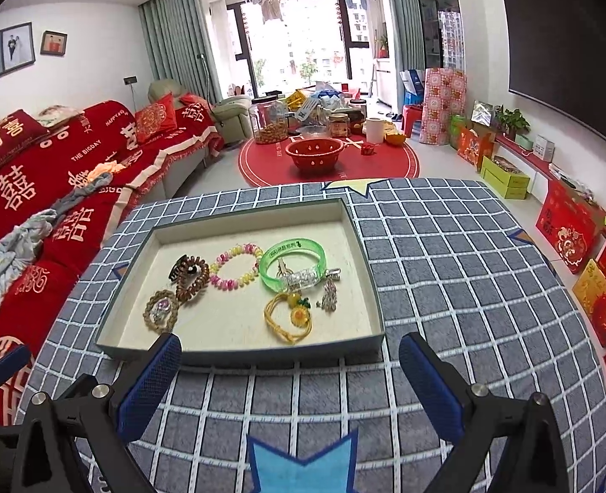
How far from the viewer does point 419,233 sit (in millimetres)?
330

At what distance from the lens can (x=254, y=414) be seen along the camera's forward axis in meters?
0.176

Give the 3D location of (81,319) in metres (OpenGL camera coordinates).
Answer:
(-0.325, -0.102, -0.266)

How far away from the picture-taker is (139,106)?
217.4cm

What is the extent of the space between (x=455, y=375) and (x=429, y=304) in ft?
0.624

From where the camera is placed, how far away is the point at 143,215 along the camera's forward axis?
46.6cm

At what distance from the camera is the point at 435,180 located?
43.7 centimetres

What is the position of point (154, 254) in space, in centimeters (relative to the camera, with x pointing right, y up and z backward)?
(-22.5, -1.0, -34.9)

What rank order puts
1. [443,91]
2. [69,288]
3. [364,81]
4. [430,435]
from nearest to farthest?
[430,435]
[69,288]
[443,91]
[364,81]

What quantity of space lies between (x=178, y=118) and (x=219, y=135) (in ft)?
1.427

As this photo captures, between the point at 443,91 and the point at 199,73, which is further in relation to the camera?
the point at 199,73

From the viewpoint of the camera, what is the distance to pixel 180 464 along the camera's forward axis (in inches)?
5.40

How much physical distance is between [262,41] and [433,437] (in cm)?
498.7

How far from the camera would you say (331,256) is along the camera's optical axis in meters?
0.309

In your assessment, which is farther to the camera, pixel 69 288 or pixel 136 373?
pixel 69 288

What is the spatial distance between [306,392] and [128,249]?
1.266 ft

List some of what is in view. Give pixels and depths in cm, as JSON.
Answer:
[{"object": "shallow rectangular tray", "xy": [338, 254], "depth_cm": 31.0}, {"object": "counter", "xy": [465, 269], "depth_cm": 26.9}]

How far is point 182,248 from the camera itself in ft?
1.161
